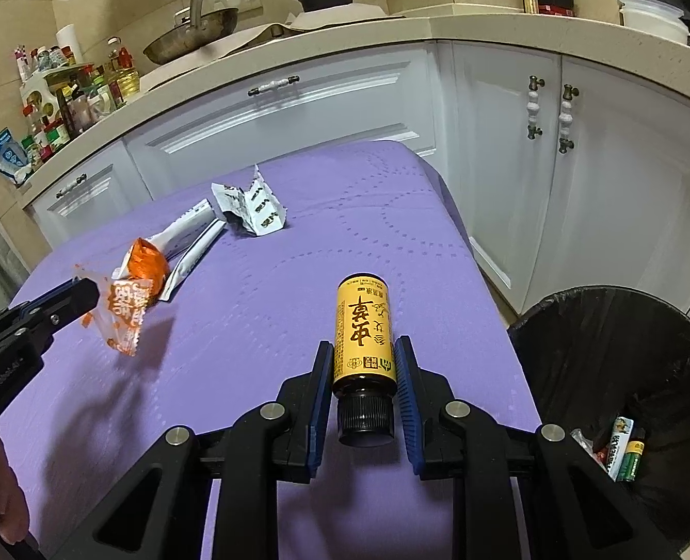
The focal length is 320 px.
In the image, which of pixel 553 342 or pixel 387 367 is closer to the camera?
pixel 387 367

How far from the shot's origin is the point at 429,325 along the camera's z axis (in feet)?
0.56

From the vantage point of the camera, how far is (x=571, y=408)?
265mm

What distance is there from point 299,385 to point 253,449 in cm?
3.2

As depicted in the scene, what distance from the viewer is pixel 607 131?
0.30 m

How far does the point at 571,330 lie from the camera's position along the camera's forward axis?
251mm

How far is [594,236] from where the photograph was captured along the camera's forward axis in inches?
16.32

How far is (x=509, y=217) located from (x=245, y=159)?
2.143ft

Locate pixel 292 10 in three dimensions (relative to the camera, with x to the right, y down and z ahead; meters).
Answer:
(-0.221, -1.024, 0.870)

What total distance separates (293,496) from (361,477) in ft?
0.11

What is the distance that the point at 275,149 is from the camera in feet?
2.38

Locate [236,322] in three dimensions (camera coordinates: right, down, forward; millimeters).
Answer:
(-73, 28, 204)

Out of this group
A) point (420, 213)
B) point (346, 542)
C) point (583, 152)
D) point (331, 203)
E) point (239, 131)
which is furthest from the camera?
point (239, 131)

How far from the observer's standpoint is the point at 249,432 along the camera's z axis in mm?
70

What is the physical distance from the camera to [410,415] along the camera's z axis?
3.26 inches

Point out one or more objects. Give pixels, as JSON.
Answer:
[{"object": "black bin", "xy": [669, 338]}]

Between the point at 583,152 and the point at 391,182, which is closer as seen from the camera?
the point at 391,182
